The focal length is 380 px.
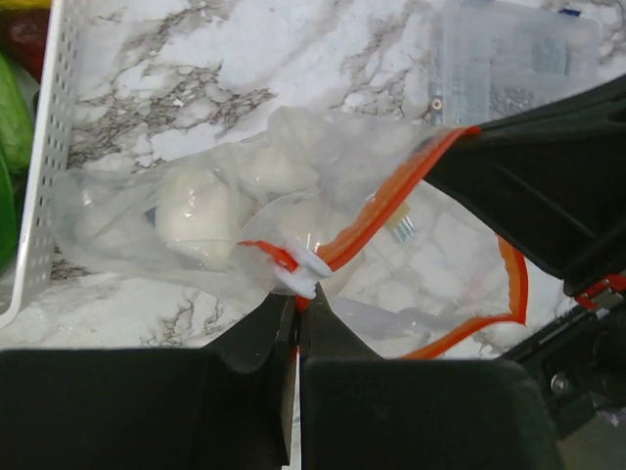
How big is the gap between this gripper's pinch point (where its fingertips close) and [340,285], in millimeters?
253

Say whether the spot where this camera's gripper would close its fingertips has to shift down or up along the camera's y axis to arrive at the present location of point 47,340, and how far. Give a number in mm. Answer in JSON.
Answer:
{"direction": "down", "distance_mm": 68}

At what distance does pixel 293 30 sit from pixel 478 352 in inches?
16.34

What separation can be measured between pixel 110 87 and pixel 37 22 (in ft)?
0.21

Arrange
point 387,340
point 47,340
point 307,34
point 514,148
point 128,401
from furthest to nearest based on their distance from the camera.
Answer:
1. point 387,340
2. point 307,34
3. point 47,340
4. point 514,148
5. point 128,401

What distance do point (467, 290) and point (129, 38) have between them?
43.3 cm

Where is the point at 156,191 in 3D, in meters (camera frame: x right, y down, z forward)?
(-0.140, -0.043, 0.338)

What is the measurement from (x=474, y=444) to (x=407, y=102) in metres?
0.43

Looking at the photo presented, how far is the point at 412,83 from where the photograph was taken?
419 millimetres

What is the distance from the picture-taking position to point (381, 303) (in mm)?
419

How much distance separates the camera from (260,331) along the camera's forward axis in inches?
3.54

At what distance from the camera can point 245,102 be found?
36.7 cm

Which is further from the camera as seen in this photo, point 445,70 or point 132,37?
point 445,70

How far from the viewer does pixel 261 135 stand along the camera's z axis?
367 millimetres

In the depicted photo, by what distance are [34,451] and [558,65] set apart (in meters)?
0.56

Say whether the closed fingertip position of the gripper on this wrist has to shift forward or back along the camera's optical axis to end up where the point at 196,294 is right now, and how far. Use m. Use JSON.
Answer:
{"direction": "forward", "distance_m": 0.211}

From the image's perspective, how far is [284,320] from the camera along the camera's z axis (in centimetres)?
9.8

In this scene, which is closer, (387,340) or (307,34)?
(307,34)

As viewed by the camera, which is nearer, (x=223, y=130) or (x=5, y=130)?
(x=5, y=130)

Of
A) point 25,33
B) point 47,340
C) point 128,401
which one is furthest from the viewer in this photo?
point 47,340

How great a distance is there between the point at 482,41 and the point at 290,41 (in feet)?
0.67

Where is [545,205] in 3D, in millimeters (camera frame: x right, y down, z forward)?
(91, -14, 150)

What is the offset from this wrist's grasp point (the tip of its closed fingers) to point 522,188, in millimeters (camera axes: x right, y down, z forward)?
(90, -39, 4)

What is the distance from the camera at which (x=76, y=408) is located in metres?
0.03

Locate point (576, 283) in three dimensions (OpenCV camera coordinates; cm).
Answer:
(10.3, 1.7, 14.9)

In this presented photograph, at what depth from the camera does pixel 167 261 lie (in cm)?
34.4

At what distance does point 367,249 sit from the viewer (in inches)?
16.20
